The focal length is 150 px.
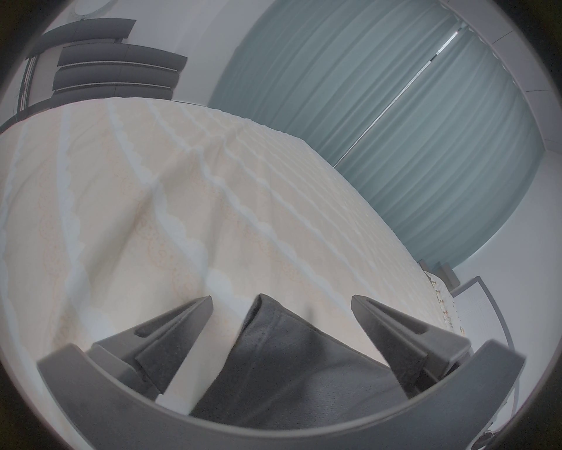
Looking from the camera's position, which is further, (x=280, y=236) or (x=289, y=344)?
(x=280, y=236)

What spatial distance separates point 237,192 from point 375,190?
4.404ft

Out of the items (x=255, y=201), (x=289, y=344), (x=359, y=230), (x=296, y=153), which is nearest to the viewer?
(x=289, y=344)

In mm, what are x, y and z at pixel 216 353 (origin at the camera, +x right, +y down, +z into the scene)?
(-37, 75, 68)

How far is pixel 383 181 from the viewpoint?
110.3cm

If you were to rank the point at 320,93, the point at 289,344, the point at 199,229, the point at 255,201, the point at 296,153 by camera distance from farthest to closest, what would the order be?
the point at 320,93
the point at 296,153
the point at 255,201
the point at 199,229
the point at 289,344

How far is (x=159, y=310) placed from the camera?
6.5 cm

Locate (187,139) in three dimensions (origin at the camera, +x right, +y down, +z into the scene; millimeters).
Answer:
(-138, -129, 188)

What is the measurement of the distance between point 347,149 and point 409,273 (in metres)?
1.052

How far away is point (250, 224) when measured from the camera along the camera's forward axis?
0.513 ft

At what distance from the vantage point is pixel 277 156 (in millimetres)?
373

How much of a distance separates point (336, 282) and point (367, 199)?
1.289 m

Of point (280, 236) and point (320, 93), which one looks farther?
point (320, 93)

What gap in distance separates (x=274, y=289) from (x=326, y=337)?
6.5 centimetres

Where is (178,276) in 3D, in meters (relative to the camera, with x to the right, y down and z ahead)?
(-0.065, 0.033, 0.085)

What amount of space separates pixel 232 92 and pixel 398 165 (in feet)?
6.085

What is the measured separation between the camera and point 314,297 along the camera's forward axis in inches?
5.54

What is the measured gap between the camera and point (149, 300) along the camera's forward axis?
6.4cm

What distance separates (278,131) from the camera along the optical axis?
66.9cm

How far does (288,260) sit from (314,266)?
39 millimetres

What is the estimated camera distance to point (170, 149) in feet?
0.501

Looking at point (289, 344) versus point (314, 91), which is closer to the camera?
point (289, 344)

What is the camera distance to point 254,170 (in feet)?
0.793
